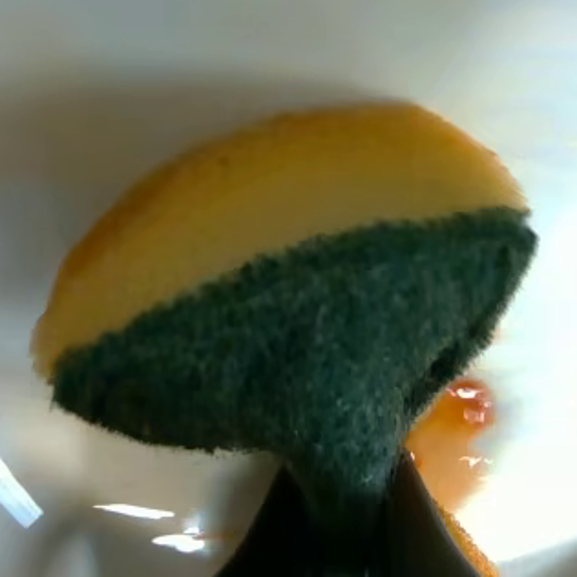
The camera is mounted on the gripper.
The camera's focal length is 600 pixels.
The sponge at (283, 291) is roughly 5 centimetres across.
